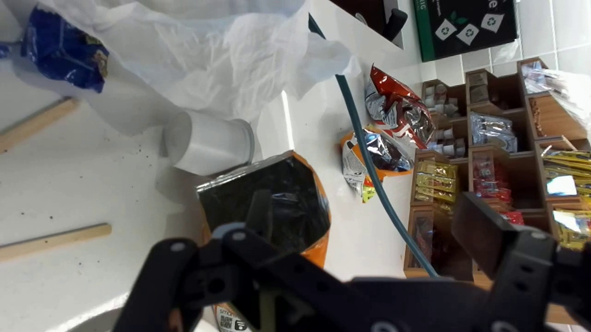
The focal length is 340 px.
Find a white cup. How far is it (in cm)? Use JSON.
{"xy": [209, 143], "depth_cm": 21.3}
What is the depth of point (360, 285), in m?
0.089
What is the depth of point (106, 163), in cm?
19.3
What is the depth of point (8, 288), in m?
0.150
